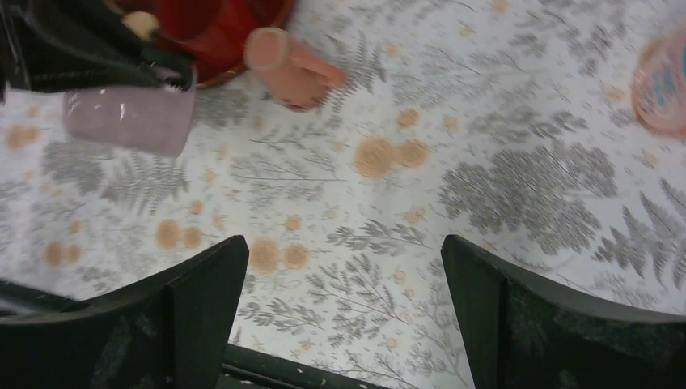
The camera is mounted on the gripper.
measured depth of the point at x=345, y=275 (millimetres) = 380
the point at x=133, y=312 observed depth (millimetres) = 71
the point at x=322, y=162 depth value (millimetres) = 401
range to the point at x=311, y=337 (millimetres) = 385
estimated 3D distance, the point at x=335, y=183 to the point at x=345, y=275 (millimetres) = 101
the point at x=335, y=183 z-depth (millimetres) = 393
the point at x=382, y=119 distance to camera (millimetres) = 384
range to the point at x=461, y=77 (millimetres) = 362
